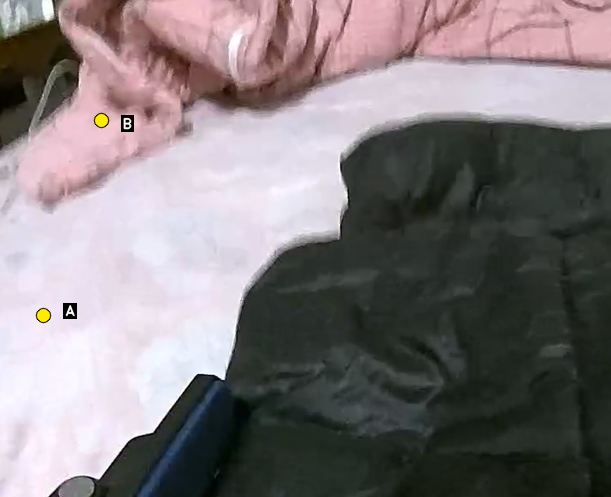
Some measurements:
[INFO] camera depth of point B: 24 inches
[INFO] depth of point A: 13 inches
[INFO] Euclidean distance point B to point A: 15 inches
